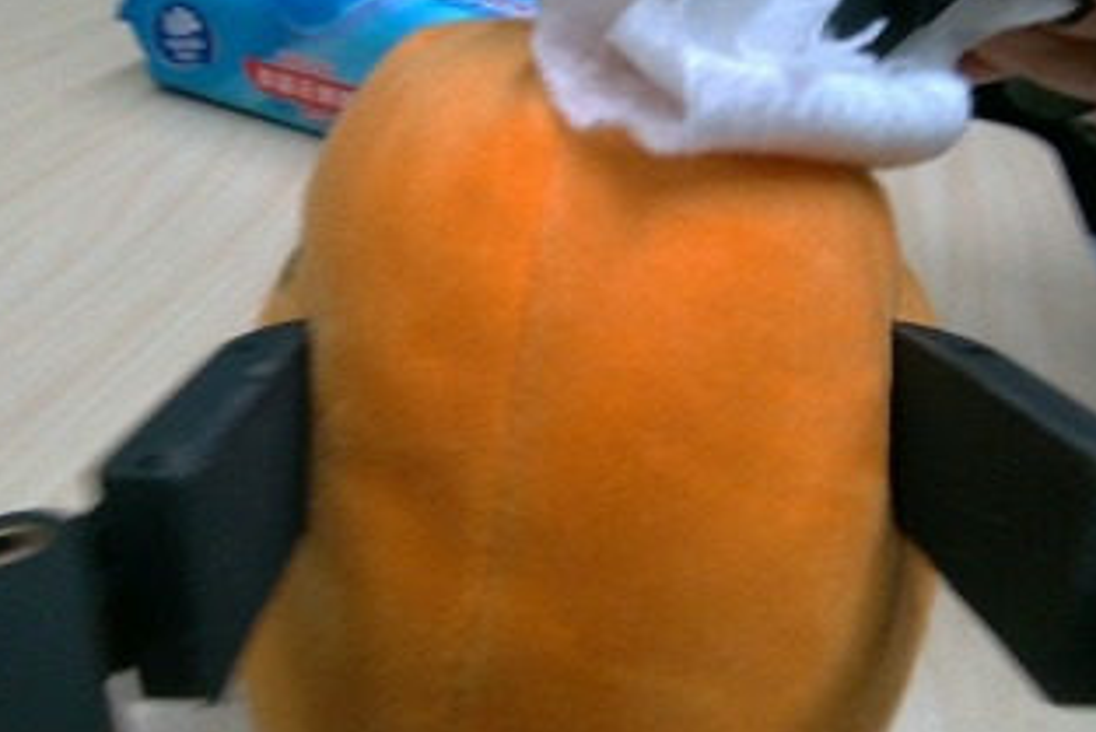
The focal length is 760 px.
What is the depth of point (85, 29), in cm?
39.5
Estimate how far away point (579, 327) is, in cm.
7.3
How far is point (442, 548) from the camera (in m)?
0.075
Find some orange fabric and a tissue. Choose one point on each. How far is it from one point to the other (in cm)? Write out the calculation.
Orange fabric: at (604, 555), depth ≈ 7.2 cm
Tissue: at (691, 57), depth ≈ 8.4 cm
Gap in the image plane ≈ 5.2 cm
Depth gap = 8.4 − 7.2 = 1.2 cm
Total distance = √(gap in the image plane² + depth gap²) = √(5.2² + 1.2²) = 5.3 cm
